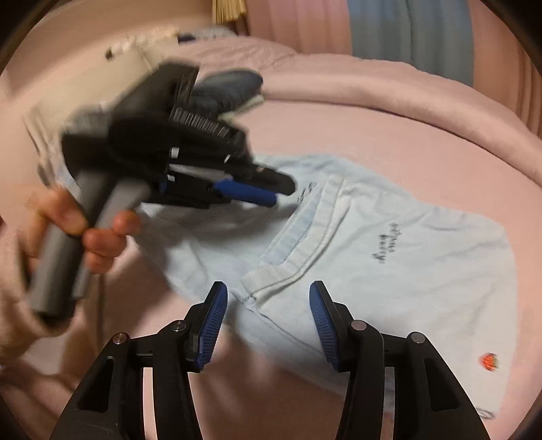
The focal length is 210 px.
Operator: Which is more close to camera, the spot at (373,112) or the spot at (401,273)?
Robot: That's the spot at (401,273).
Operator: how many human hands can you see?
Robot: just one
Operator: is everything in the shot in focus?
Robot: no, the middle is fairly sharp but the left side and background are blurry.
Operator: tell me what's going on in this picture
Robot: someone is holding a black gripper device over a light blue garment lying on pale pink bedding, with black jaws poking in from the bottom edge.
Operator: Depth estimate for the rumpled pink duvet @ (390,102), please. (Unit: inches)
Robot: Roughly 13.9 in.
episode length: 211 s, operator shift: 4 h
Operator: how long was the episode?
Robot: 211 s
